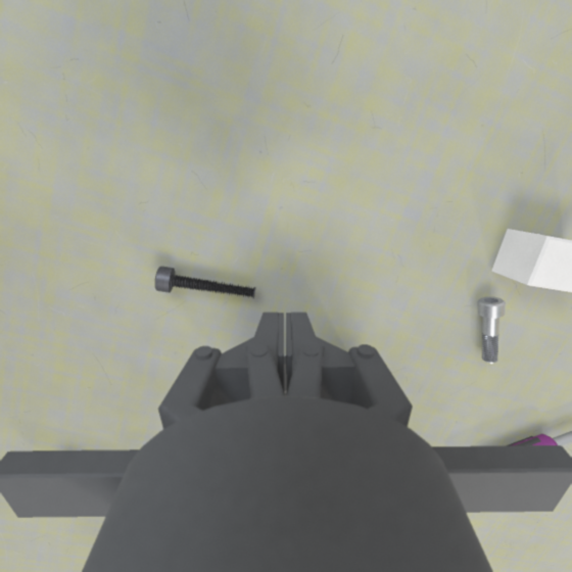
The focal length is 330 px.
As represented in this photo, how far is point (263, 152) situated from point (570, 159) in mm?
187

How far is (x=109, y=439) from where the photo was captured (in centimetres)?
23.4

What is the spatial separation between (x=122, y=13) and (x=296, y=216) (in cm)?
13.0

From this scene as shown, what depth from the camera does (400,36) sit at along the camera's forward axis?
0.564ft

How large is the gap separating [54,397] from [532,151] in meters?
0.342

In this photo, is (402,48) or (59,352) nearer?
(402,48)

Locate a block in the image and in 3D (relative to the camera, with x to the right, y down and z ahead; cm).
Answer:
(535, 259), at (14.1, -1.5, 18.5)

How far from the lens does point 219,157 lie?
0.183 meters

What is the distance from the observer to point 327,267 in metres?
0.208

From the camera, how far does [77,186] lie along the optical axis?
0.181 metres

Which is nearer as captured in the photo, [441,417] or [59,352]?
[59,352]

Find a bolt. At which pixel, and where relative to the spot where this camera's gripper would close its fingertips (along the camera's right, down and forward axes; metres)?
(172, 279), offset (-0.066, -0.022, 0.074)

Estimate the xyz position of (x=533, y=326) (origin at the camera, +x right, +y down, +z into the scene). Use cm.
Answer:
(17.7, 2.9, 23.4)

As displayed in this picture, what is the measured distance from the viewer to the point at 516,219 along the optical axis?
0.208 metres

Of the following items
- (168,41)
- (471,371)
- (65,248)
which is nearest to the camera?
(168,41)

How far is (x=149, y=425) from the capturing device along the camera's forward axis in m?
0.233

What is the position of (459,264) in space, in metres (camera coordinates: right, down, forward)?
(0.113, -0.014, 0.214)

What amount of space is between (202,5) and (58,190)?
12.2 cm

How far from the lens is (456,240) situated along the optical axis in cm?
20.9
